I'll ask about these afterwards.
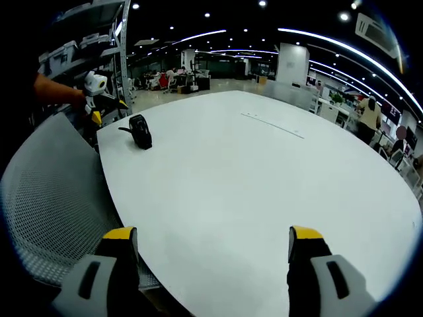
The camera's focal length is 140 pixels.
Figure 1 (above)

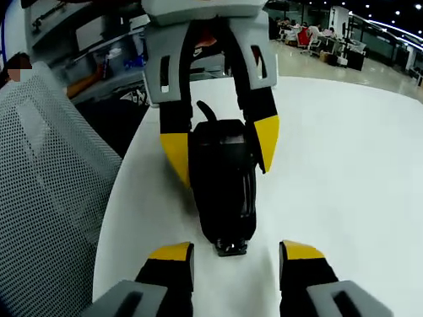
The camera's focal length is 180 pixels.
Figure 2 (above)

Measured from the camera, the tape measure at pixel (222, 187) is 11cm away.
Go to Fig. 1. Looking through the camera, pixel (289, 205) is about 23cm away.
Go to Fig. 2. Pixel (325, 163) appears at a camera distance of 19cm.
